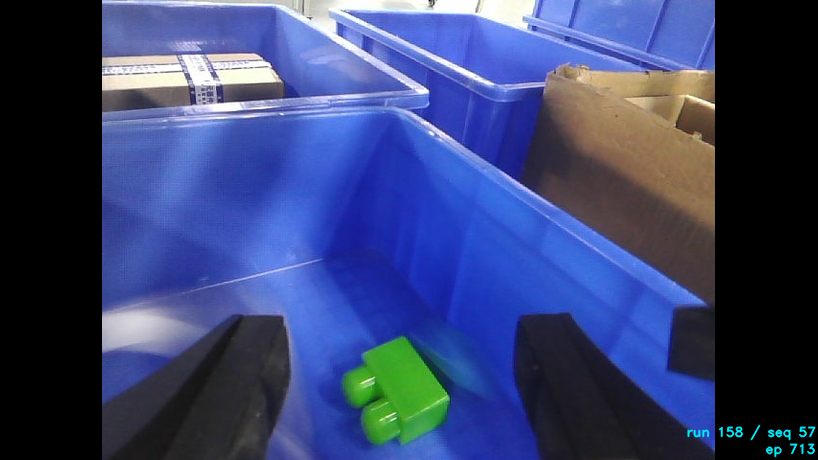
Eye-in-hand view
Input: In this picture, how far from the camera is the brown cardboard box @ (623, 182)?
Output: 46.1 cm.
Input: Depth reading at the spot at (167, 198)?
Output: Depth: 36.9 cm.
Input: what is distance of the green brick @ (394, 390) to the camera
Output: Its depth is about 32.8 cm.
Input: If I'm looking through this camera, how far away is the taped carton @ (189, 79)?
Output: 59.0 cm.
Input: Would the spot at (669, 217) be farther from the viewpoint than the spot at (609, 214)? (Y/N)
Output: N
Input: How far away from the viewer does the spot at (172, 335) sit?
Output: I'd say 38.3 cm.
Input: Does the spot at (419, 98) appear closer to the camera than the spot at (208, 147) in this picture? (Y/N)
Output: N
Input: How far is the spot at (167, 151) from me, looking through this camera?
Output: Estimated at 35.3 cm.
